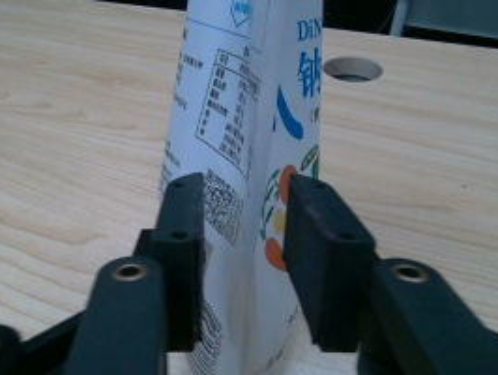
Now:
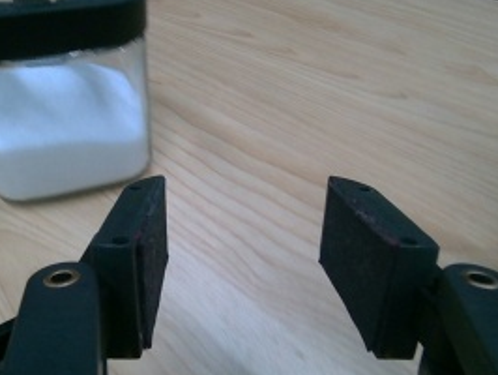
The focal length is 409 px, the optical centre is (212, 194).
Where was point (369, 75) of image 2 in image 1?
[146, 123]
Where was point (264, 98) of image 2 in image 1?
[41, 166]
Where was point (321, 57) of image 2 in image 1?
[108, 114]
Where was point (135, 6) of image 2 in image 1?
out of view
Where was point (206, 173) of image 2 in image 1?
out of view
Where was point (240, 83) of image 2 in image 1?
[24, 156]
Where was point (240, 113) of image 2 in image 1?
[12, 186]
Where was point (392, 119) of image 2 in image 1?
[151, 161]
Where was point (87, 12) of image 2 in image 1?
out of view
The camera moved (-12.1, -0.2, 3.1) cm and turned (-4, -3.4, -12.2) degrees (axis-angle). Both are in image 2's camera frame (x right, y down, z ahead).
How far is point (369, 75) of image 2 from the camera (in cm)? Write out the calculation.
Match in image 1: (146, 123)
Lens distortion: small
Corrected for the turn = (146, 123) rotated by (4, 3.4, 12.2) degrees = (189, 84)
Parallax in x = 189 − 369 = -180 px
Pixels from centre = 189 − 212 = -23 px
Depth = (focal length × move right − pixels from centre × move ahead) / parallax = (409 × (-12.1) − (-23) × 3.1) / (-180) = (-4948.9 − (-71.3)) / (-180) = -4877.6 / (-180) = 27.1 cm
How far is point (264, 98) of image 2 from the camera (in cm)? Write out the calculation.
Match in image 1: (41, 166)
Lens distortion: small
Corrected for the turn = (41, 166) rotated by (4, 3.4, 12.2) degrees = (80, 106)
Parallax in x = 80 − 264 = -184 px
Pixels from centre = 80 − 212 = -132 px
Depth = (focal length × move right − pixels from centre × move ahead) / parallax = (409 × (-12.1) − (-132) × 3.1) / (-184) = (-4948.9 − (-409.2)) / (-184) = -4539.7 / (-184) = 24.7 cm
